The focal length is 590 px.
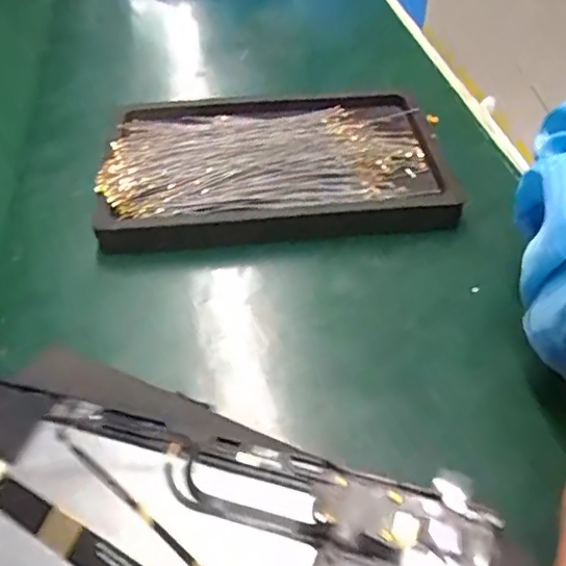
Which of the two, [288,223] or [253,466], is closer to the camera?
[253,466]

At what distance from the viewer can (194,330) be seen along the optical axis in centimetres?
34.9

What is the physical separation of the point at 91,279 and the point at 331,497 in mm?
225

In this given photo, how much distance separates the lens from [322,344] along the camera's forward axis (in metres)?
0.338

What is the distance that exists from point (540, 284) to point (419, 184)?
151 millimetres

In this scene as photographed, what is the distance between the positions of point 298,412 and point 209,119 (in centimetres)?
26.0

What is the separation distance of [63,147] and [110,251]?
0.483 feet

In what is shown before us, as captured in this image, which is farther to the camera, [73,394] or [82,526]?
[73,394]

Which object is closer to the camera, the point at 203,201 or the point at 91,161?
the point at 203,201

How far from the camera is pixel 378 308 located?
35.6 cm

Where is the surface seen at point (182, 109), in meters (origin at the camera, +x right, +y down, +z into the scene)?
(-0.080, -0.138, 0.469)

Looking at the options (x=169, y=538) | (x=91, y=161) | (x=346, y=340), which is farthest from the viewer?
(x=91, y=161)

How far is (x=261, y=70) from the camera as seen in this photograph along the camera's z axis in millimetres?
933

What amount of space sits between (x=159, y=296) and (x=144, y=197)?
73 millimetres

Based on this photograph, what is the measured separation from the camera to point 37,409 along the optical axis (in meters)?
0.273

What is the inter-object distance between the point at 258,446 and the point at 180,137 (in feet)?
0.906

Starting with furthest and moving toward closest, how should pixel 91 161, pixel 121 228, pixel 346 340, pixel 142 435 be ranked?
pixel 91 161 → pixel 121 228 → pixel 346 340 → pixel 142 435

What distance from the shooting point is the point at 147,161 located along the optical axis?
414mm

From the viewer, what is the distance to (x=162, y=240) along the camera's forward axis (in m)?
0.382

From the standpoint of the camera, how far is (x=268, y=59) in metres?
0.927

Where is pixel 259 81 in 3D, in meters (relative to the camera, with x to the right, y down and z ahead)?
(-0.038, -0.324, 0.947)

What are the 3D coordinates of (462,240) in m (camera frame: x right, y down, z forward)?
(0.118, -0.028, 0.387)

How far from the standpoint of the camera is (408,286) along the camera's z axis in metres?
0.365
